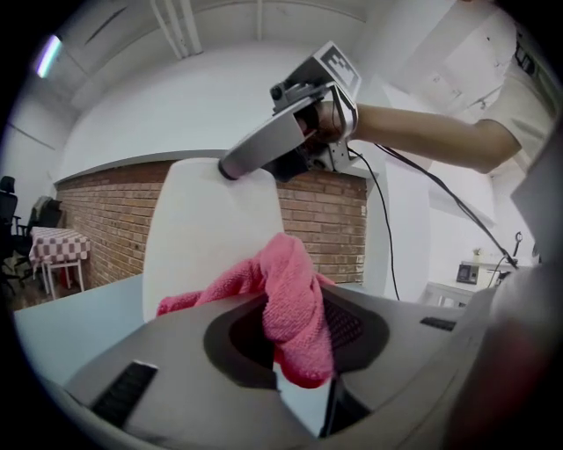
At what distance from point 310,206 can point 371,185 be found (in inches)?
16.65

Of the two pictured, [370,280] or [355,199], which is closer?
[370,280]

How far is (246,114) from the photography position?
599 millimetres

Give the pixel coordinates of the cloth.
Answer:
(295, 289)

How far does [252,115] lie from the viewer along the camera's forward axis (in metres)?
0.60

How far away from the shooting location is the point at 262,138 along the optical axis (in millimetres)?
94

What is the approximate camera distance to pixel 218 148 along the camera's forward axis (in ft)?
1.87

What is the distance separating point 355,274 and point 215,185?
0.86 metres

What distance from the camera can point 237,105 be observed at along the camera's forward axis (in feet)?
1.96

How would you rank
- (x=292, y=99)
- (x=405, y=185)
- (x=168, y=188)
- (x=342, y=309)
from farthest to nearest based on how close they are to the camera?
1. (x=405, y=185)
2. (x=292, y=99)
3. (x=168, y=188)
4. (x=342, y=309)

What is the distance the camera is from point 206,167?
10.1cm

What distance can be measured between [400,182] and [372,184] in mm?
170

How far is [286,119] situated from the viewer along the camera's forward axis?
0.307 ft

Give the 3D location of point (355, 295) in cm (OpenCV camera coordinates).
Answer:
(4.2, 4.7, 7.1)

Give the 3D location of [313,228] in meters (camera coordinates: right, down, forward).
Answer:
(0.137, 0.037, 0.726)

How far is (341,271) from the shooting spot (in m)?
0.72

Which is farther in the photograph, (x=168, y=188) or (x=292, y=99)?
(x=292, y=99)

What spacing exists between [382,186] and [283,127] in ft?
2.52
